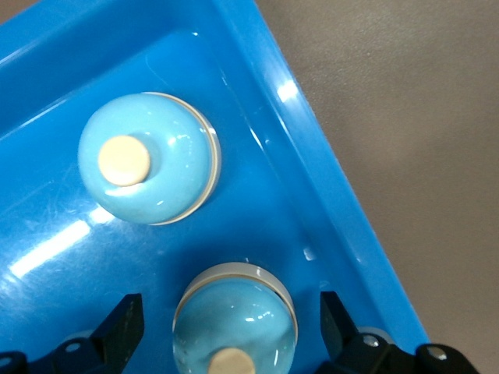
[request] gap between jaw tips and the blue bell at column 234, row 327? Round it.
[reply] The blue bell at column 234, row 327 is 4cm away.
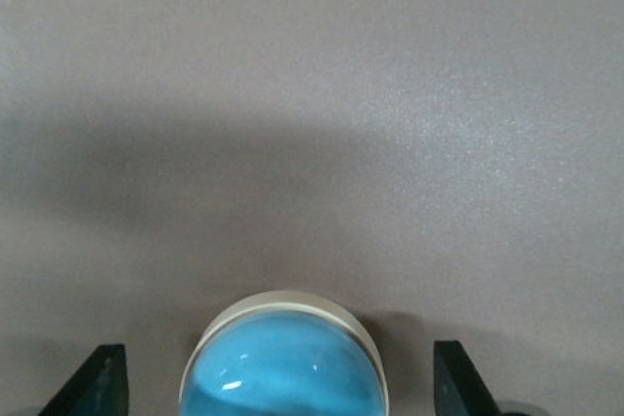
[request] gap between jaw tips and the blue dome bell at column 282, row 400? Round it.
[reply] The blue dome bell at column 282, row 400 is 3cm away.
